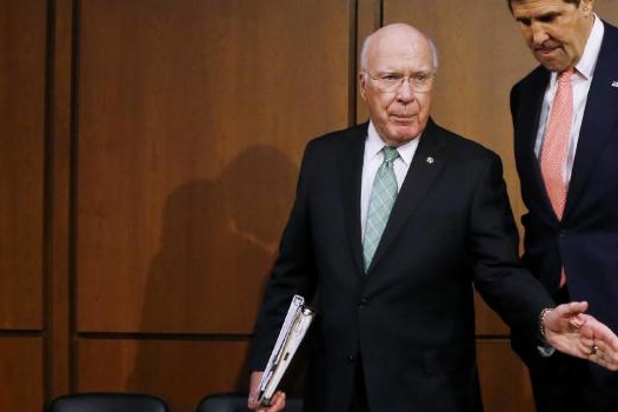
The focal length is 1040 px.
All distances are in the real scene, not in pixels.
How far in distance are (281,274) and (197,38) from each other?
1.34 m

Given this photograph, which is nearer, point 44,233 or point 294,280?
point 294,280

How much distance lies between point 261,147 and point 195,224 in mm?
381

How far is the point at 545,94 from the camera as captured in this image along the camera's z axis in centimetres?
262

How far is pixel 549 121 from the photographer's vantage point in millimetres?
2547

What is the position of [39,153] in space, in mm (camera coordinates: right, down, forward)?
(-1022, -200, 3879)

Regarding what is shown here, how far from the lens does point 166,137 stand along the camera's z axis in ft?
12.8

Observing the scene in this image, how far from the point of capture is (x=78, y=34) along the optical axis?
155 inches

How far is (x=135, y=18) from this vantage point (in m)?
3.92

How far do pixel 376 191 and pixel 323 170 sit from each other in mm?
164

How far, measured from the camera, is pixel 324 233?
2.79 meters

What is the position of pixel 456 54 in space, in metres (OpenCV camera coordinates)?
(0.55, -0.57, 3.96)

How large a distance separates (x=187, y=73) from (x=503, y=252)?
1713mm

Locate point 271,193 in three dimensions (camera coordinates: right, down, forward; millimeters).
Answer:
(-143, -46, 3920)

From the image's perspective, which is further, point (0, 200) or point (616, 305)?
point (0, 200)

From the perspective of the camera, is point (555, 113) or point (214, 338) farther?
point (214, 338)

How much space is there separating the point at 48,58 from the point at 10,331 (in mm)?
1052

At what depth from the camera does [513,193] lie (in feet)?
12.9

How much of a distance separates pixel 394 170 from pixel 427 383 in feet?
1.86

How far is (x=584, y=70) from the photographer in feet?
8.28

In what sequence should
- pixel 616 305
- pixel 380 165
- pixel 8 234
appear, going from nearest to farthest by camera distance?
pixel 616 305
pixel 380 165
pixel 8 234

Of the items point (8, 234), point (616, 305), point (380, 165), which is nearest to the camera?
point (616, 305)

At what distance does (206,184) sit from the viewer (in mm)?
3911
